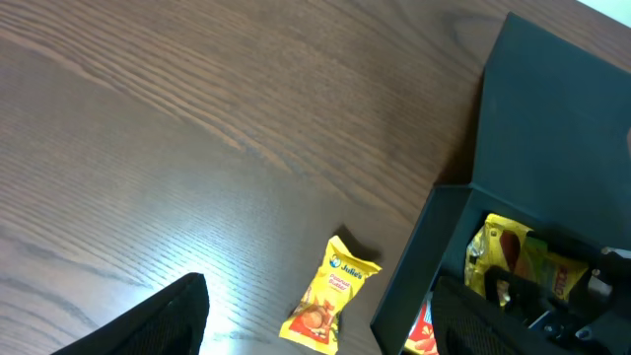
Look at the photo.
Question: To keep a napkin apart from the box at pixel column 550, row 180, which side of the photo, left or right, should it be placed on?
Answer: Left.

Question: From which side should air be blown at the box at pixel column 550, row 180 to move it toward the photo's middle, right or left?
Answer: Right.

